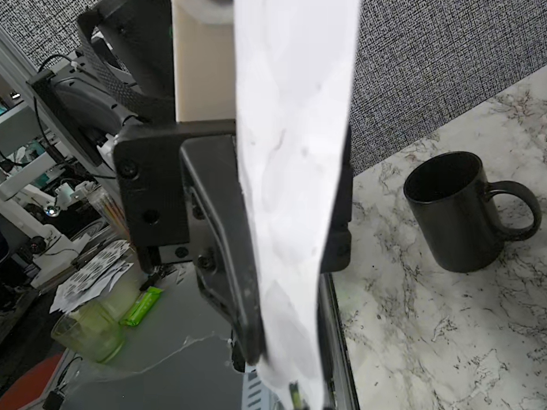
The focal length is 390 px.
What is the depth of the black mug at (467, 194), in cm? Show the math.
Actual size ~ 12.0 cm
Edge pixels: (447, 153), (498, 254)
Size in the image = sqrt((498 - 447)**2 + (254 - 153)**2) = 113 px
Distance = focal length * actual size / size in the image = 390 * 12.0 / 113 = 41.4 cm
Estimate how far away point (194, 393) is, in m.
0.530
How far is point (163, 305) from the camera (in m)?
0.772
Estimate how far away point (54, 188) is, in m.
1.209
